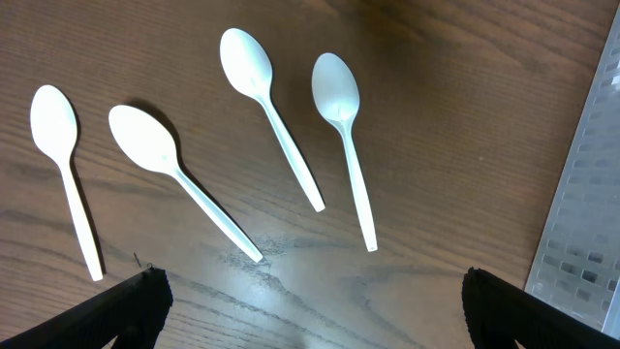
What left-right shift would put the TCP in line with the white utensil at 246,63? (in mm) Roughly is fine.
left by 54 mm
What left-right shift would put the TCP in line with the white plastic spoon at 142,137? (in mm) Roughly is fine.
left by 138 mm
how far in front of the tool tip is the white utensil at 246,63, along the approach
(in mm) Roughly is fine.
201 mm
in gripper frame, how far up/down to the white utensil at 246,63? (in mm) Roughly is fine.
up by 41 mm
